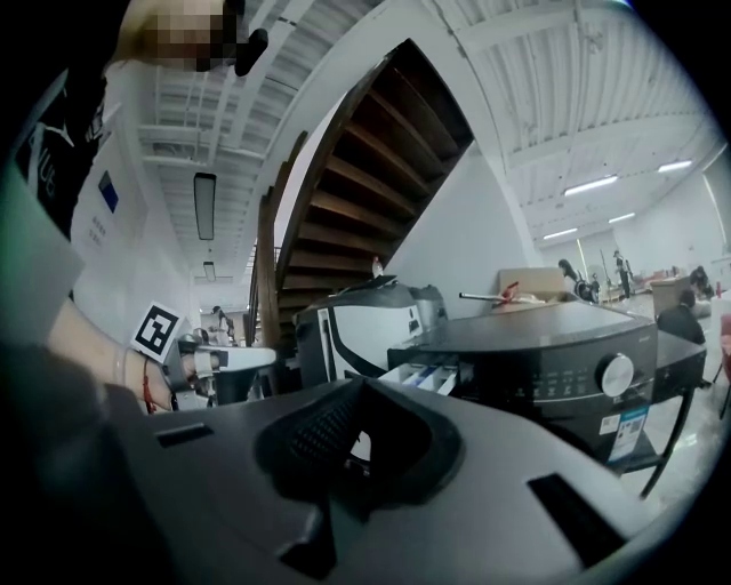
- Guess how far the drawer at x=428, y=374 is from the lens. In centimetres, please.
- About 34 cm.
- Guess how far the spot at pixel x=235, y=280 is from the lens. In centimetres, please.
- About 375 cm.
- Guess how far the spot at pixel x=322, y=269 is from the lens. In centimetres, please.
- About 171 cm.
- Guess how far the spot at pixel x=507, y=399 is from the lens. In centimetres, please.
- About 23 cm.
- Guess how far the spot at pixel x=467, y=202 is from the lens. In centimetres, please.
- About 151 cm.
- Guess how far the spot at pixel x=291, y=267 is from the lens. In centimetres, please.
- About 148 cm.
